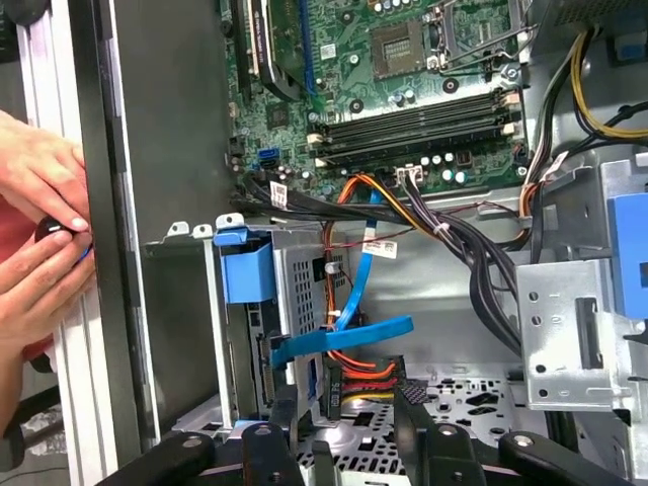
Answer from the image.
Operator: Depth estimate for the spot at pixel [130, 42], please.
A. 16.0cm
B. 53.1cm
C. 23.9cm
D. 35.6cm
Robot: C. 23.9cm
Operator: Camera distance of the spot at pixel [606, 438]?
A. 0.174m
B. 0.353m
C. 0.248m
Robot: A. 0.174m
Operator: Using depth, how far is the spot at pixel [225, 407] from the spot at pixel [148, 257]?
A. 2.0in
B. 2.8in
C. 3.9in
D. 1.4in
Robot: C. 3.9in
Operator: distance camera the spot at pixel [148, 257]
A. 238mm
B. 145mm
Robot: A. 238mm
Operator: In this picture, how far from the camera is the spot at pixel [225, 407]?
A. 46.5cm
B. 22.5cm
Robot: B. 22.5cm
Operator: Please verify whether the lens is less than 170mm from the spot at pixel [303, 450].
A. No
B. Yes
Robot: A. No
